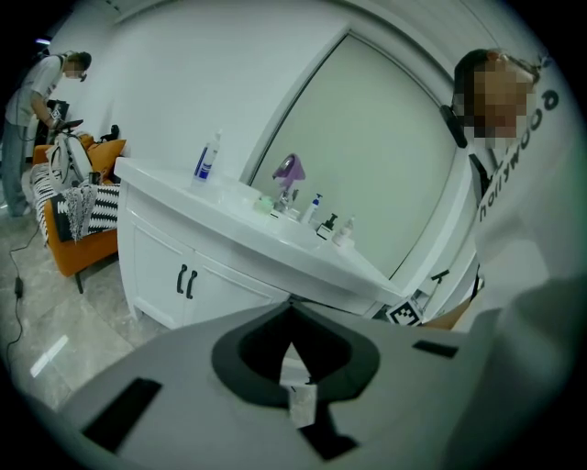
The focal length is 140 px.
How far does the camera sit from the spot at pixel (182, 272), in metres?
Close to 0.322 m.
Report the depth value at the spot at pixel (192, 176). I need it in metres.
Around 0.503 m.
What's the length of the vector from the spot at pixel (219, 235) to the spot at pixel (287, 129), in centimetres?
85.5 cm
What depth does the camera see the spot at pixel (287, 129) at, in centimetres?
The camera is 77.5 cm from the spot at pixel (287, 129).
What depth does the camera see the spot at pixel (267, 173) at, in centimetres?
Close to 86.1 cm.
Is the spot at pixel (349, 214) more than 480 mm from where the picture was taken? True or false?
True
